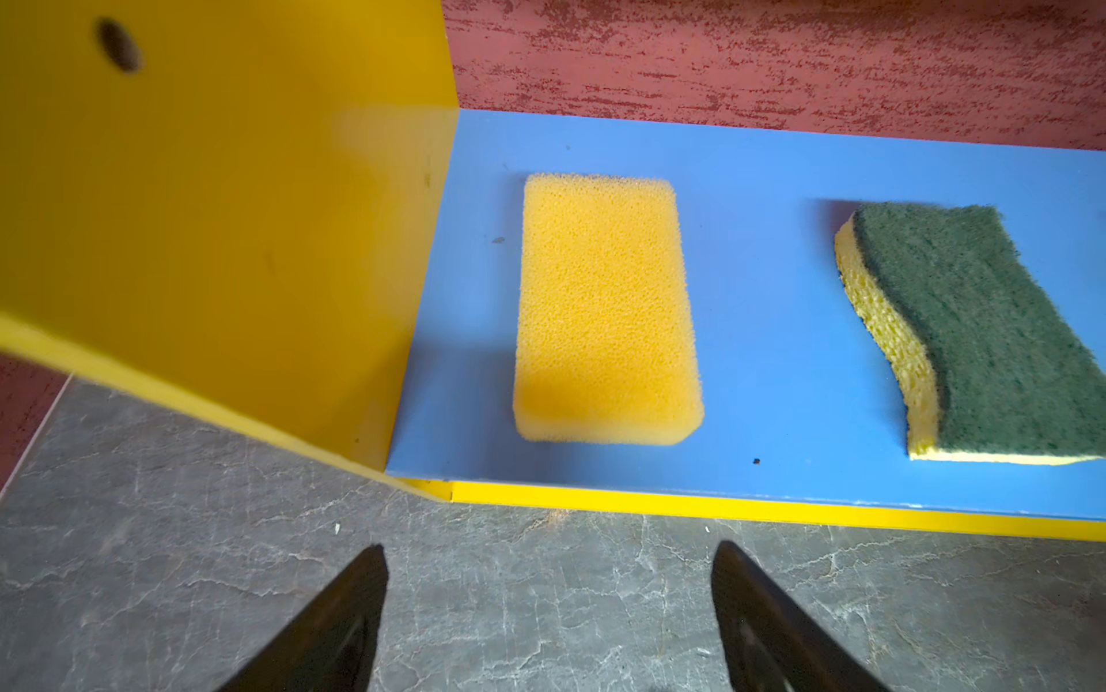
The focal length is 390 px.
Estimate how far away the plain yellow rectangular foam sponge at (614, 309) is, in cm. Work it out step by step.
Actual size ≈ 6.8 cm
Opposite edges: (519, 306), (690, 312)
Size in pixels = √((690 − 519)² + (312 − 306)²) = 171 px
Depth = focal length × actual size ÷ size in pixels = 390 × 6.8 ÷ 171 = 15.5 cm
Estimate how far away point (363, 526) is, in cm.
27.5
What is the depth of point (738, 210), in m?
0.211
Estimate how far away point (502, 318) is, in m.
0.182
